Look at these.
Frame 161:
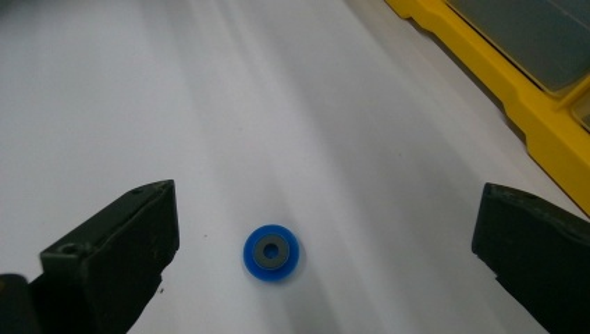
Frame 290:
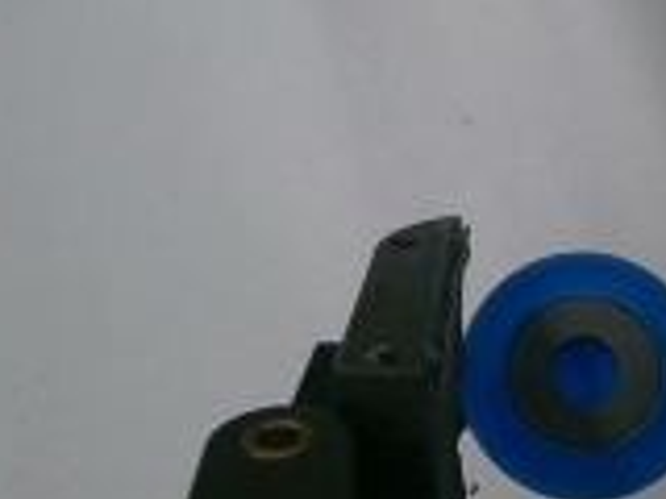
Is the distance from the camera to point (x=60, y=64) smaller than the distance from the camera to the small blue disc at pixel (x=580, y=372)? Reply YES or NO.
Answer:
NO.
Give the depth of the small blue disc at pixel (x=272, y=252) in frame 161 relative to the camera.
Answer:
Around 162 mm.
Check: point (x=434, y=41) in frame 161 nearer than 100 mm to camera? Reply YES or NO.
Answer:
NO.
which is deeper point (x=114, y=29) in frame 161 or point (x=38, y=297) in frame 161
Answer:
Point (x=114, y=29) in frame 161.
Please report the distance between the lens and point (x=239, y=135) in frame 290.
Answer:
Around 204 mm.
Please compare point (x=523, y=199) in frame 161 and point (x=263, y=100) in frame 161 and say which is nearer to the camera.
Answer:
Point (x=523, y=199) in frame 161.
